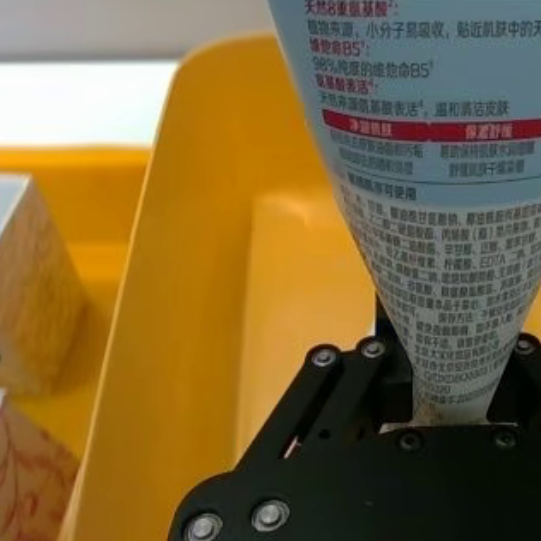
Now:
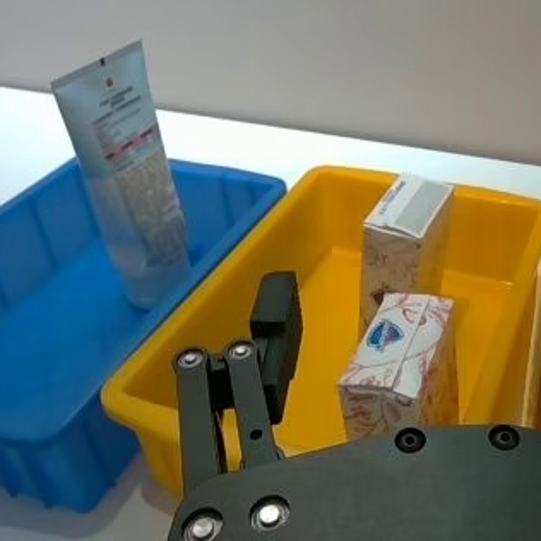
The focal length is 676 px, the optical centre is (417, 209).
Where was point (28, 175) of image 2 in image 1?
out of view
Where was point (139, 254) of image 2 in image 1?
out of view
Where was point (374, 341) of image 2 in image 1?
out of view
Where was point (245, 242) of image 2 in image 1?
out of view
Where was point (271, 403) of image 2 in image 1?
on the gripper
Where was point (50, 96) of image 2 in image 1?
out of view
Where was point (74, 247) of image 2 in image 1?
out of view
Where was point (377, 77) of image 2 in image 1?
out of view
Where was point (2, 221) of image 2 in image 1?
out of view
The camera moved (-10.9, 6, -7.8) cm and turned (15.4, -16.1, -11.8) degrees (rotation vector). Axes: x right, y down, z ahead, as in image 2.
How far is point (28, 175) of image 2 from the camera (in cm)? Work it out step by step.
Same point in image 1: out of view, so can't triangulate
Depth by eye ≈ 63.6 cm
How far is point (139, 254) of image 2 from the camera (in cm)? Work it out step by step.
Same point in image 1: out of view, so can't triangulate
Depth by eye ≈ 42.6 cm
